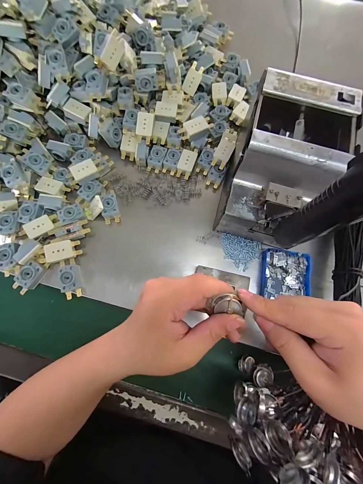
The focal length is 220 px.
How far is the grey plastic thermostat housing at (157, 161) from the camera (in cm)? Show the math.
Edge pixels: (162, 146), (155, 172)
Physical span ≈ 4.7 cm
Span in pixels = √((162 − 155)² + (172 − 146)²) = 27 px
Depth = focal length × physical span / span in pixels = 220 × 4.7 / 27 = 38.3 cm
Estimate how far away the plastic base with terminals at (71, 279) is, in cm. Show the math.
Edge pixels: (72, 259), (77, 296)
Physical span ≈ 5.8 cm
Span in pixels = √((77 − 72)² + (296 − 259)²) = 37 px
Depth = focal length × physical span / span in pixels = 220 × 5.8 / 37 = 34.5 cm
